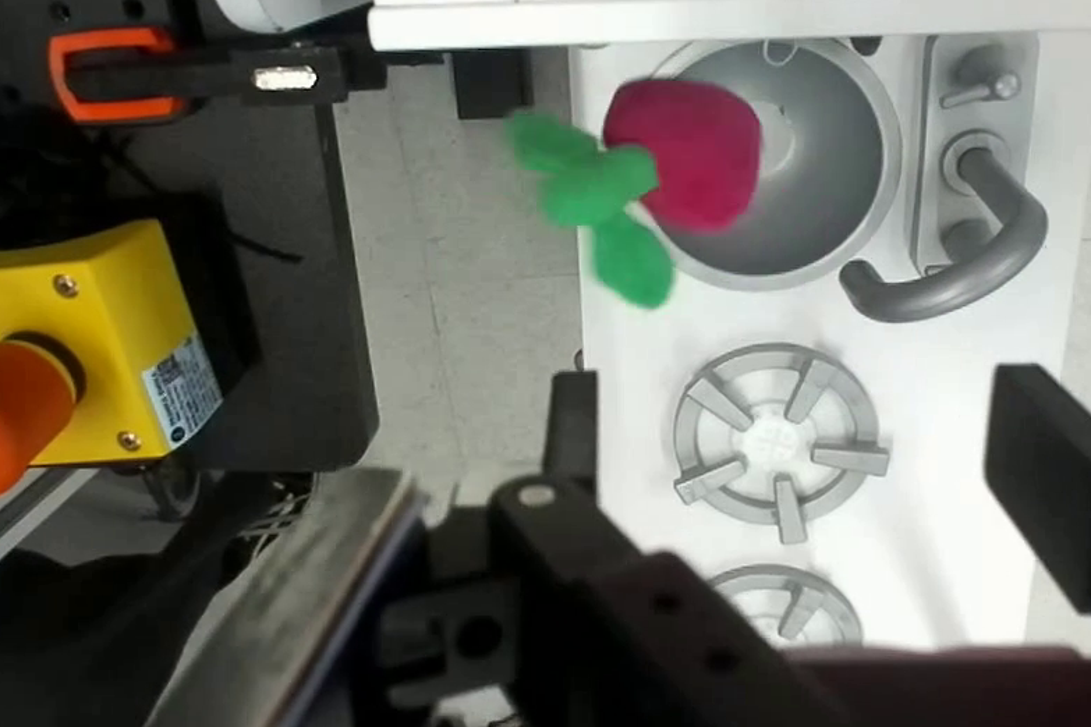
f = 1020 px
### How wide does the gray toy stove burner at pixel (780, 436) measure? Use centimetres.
I'd put it at 13.6 cm.

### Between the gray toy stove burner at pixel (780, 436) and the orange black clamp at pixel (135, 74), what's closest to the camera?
The orange black clamp is closest.

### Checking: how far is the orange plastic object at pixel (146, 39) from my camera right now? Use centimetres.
Close to 32.0 cm.

